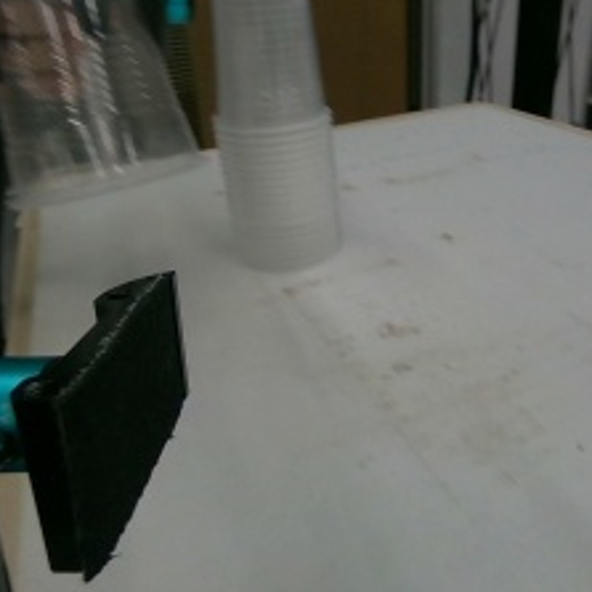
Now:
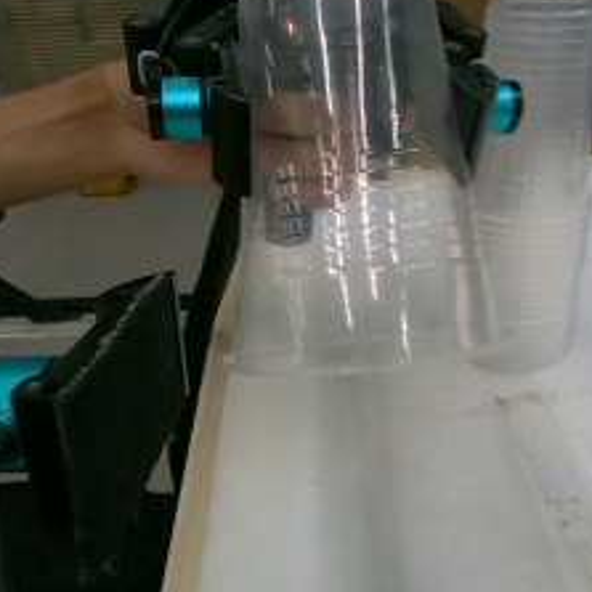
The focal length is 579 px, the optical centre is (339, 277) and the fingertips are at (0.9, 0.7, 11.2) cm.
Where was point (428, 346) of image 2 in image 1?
[151, 157]
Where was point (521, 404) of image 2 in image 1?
[304, 289]
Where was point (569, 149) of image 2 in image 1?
[300, 67]
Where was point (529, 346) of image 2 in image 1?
[304, 243]
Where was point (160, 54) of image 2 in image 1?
out of view
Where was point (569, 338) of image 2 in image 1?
[339, 242]
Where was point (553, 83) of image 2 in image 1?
[271, 13]
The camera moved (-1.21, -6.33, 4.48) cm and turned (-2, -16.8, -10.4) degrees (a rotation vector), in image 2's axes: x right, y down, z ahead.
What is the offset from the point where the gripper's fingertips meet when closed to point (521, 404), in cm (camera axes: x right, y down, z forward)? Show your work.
In image 1: (304, 289)
Lens distortion: small
Corrected for the turn = (304, 289) rotated by (2, 16.8, 10.4) degrees = (476, 278)
Disparity in y = 278 − 404 = -126 px
Pixels from centre = 278 − 277 = 1 px
Depth = (focal length × move down − pixels from centre × move ahead) / disparity = (579 × (-6.33) − 1 × 4.48) / (-126) = (-3665.07 − 4.48) / (-126) = -3669.55 / (-126) = 29.1 cm
Right of the camera = (x − centre x) × depth / focal length = (521 − 339) × 29.1 / 579 = 9.1 cm
Down from the camera = (y − centre y) × depth / focal length = (404 − 277) × 29.1 / 579 = 6.4 cm
From the fingertips = (right, down, depth) − fingertips = (9.1, 6.4, 29.1) − (0.9, 0.7, 11.2) = (8.2, 5.7, 17.9) cm
Would closing now pinch that exact spot? no
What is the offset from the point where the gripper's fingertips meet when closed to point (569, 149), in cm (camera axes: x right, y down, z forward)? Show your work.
In image 1: (300, 67)
Lens distortion: small
Corrected for the turn = (300, 67) rotated by (2, 16.8, 10.4) degrees = (515, 48)
Disparity in y = 48 − 149 = -101 px
Pixels from centre = 48 − 277 = -229 px
Depth = (focal length × move down − pixels from centre × move ahead) / disparity = (579 × (-6.33) − (-229) × 4.48) / (-101) = (-3665.07 − (-1025.92)) / (-101) = -2639.15 / (-101) = 26.1 cm
Right of the camera = (x − centre x) × depth / focal length = (569 − 339) × 26.1 / 579 = 10.4 cm
Down from the camera = (y − centre y) × depth / focal length = (149 − 277) × 26.1 / 579 = -5.8 cm
From the fingertips = (right, down, depth) − fingertips = (10.4, -5.8, 26.1) − (0.9, 0.7, 11.2) = (9.5, -6.5, 14.9) cm
Would closing now pinch that exact spot? no
